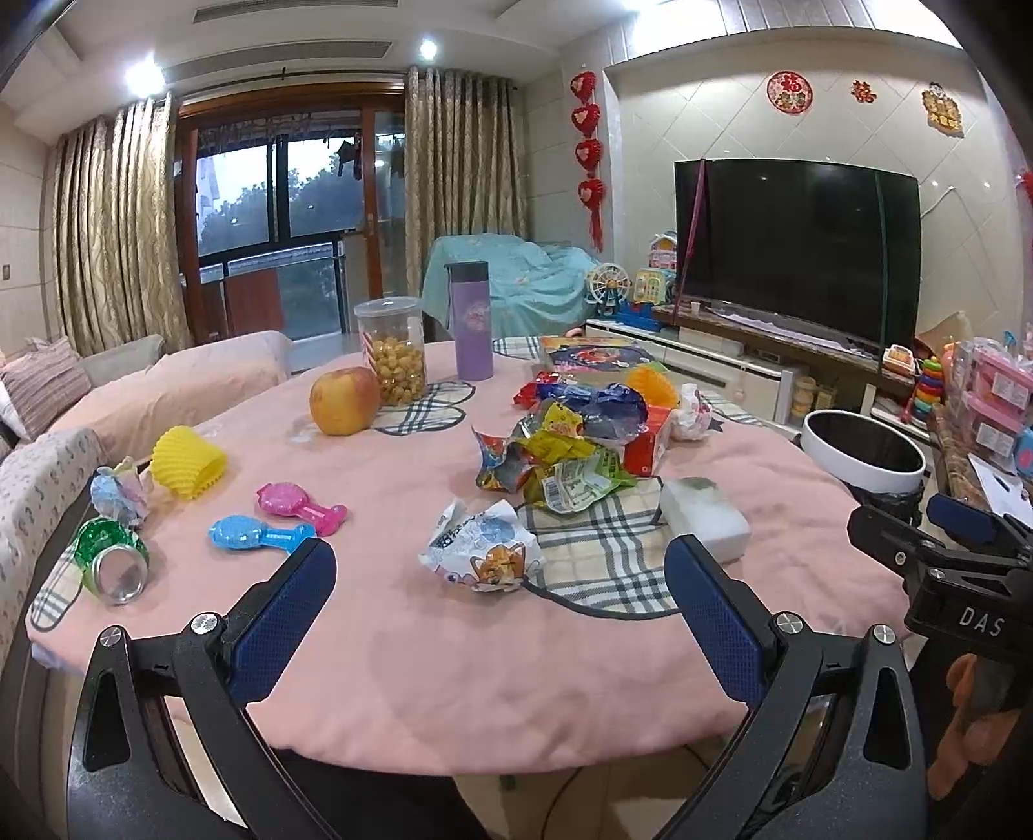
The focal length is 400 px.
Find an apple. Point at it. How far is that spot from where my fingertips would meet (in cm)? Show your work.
Where the fingertips would meet: at (496, 529), depth ≈ 13.1 cm
Apple: at (344, 401), depth ≈ 44.8 cm
Forward = object depth - fingertip depth = 44.8 - 13.1 = 31.7 cm
Right of the fingertips ≈ -18.1 cm
Down from the fingertips ≈ -6.3 cm
Total distance = √(forward² + right² + down²) = √(31.7² + (-18.1)² + (-6.3)²) = 37.0 cm
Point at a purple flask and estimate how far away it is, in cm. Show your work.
Pixel: (473, 320)
Opposite edges: (449, 323), (491, 320)
Apparent span = √((491 - 449)² + (323 - 320)²) = 42 px
Real span ≈ 6.8 cm
Depth = focal length · real span / apparent span = 400 · 6.8 / 42 = 64.8 cm
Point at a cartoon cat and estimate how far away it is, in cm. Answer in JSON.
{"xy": [498, 565], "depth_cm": 23.7}
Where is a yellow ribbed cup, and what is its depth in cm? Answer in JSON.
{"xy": [188, 462], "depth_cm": 33.2}
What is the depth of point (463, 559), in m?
0.24
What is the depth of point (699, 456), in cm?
40.3
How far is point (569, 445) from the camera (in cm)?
31.8
